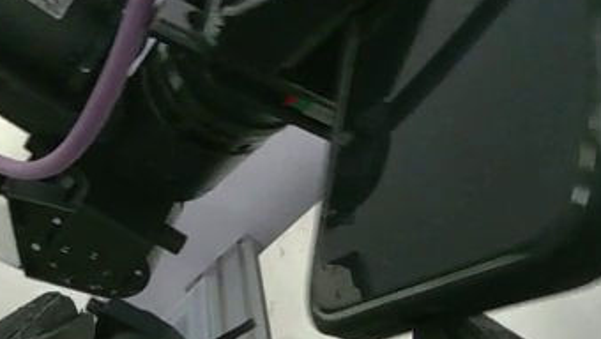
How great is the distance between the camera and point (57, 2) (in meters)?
0.26

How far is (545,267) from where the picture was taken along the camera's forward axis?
103 mm

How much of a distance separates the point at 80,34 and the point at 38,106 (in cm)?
3.6

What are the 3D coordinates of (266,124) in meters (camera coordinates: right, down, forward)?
(-0.012, -0.015, 0.265)

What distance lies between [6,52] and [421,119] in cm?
17.5

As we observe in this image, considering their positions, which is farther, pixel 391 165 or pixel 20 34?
pixel 20 34

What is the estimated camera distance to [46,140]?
11.81 inches

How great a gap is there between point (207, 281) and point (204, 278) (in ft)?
0.04

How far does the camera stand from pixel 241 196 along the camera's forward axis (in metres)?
0.76

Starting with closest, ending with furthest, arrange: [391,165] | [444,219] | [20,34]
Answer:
[444,219], [391,165], [20,34]

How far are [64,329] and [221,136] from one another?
0.501 feet

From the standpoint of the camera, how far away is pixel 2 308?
1.421 ft

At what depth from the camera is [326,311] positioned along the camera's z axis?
5.63 inches

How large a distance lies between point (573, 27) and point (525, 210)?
2.8 cm

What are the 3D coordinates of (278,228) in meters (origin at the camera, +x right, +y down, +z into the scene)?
(-0.023, 0.060, 0.777)

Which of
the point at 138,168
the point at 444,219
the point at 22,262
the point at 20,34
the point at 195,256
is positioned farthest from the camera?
the point at 195,256

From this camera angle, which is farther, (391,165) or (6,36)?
(6,36)

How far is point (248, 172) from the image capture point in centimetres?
75.2

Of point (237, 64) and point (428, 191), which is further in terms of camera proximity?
point (237, 64)

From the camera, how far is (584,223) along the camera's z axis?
9.9 centimetres

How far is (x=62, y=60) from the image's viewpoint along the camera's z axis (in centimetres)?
26.2

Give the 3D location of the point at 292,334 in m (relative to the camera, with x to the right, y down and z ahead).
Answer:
(-0.007, 0.129, 0.596)

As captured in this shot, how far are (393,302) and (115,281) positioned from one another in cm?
24.0
